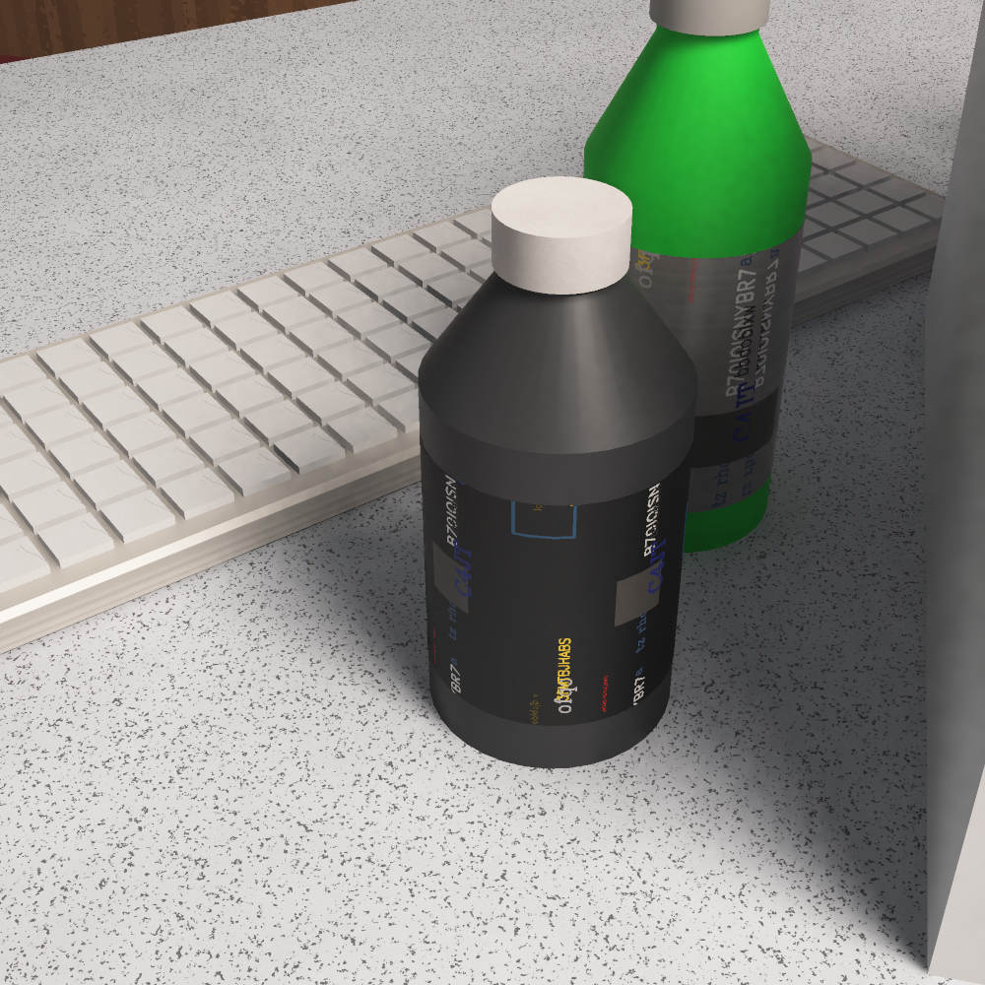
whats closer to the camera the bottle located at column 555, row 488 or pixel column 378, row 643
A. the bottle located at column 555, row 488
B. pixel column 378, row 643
A. the bottle located at column 555, row 488
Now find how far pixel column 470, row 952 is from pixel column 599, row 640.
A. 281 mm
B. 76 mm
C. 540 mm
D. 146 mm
B. 76 mm
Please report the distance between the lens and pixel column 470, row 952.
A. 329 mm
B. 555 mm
A. 329 mm
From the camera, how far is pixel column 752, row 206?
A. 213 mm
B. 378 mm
B. 378 mm
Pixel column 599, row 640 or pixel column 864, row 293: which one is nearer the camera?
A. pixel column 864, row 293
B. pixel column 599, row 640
B. pixel column 599, row 640
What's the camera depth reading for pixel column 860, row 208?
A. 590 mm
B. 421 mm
A. 590 mm
